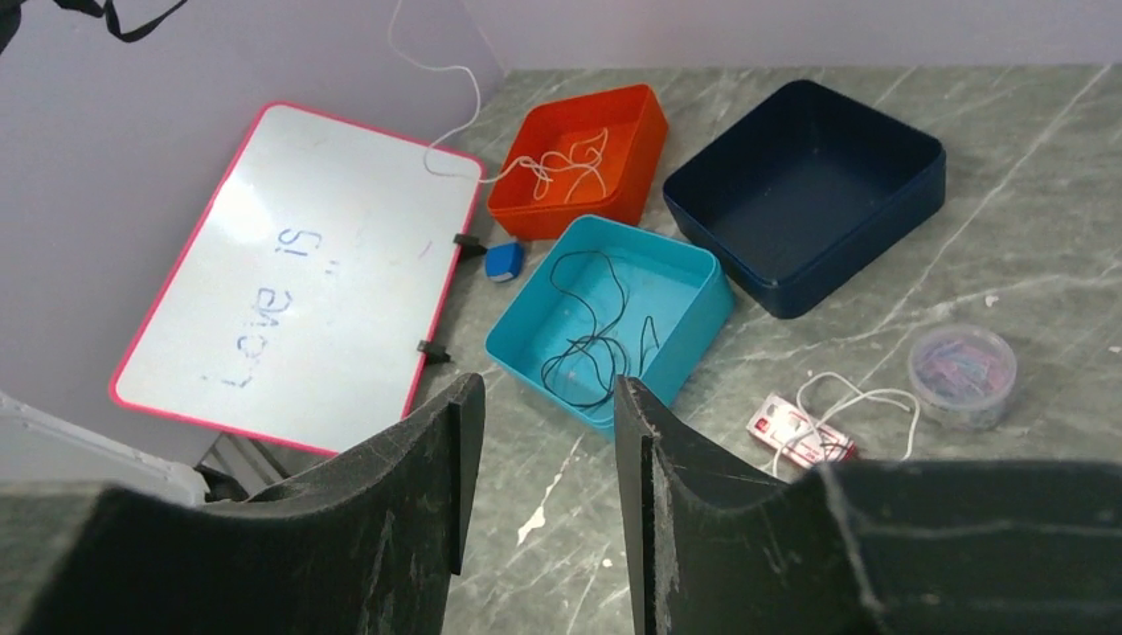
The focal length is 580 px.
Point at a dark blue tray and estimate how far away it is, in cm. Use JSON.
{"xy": [811, 185], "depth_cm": 56.1}
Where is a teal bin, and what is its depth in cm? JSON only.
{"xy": [621, 307], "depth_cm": 59.2}
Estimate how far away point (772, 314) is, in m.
0.508
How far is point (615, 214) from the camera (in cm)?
62.4
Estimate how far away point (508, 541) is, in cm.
51.7
